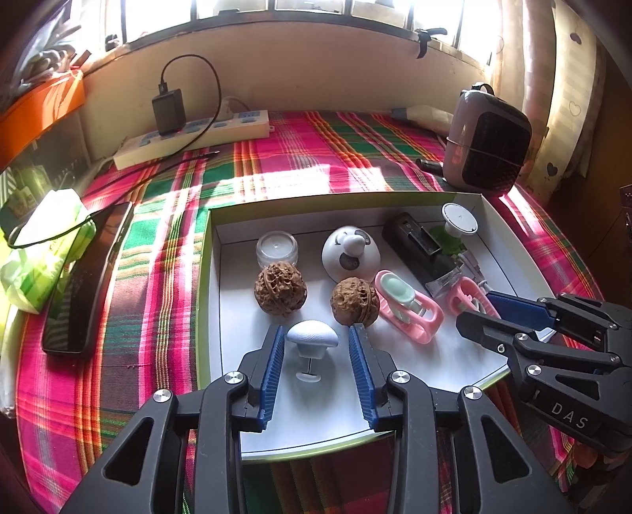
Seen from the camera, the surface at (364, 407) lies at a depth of 0.078 m.
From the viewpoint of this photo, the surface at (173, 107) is 0.247 m away.
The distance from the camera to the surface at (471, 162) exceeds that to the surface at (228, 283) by 0.066 m.
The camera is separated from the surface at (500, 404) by 0.109 m.
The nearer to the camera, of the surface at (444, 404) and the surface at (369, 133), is the surface at (444, 404).
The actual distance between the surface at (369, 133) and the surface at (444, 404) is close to 0.396 m.
